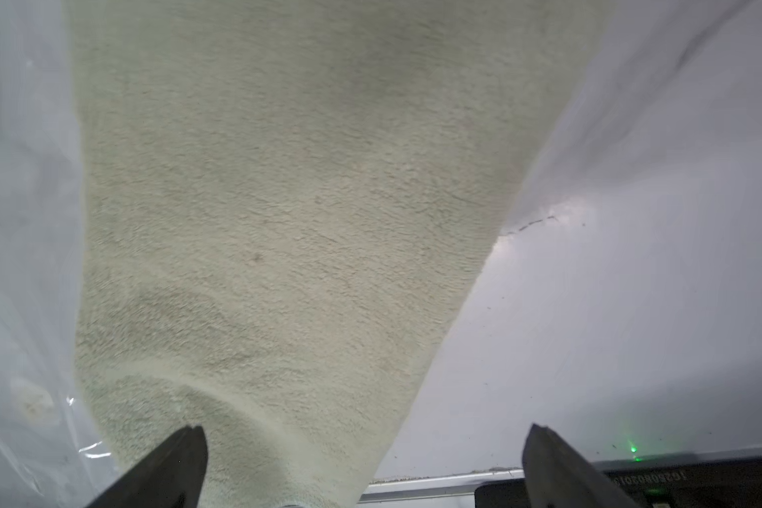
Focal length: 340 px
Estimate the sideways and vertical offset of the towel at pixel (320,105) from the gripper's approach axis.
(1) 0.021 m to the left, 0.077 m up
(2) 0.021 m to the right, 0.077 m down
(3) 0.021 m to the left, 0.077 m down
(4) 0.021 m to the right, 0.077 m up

(1)

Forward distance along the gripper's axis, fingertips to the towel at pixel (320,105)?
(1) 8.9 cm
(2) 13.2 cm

(1)

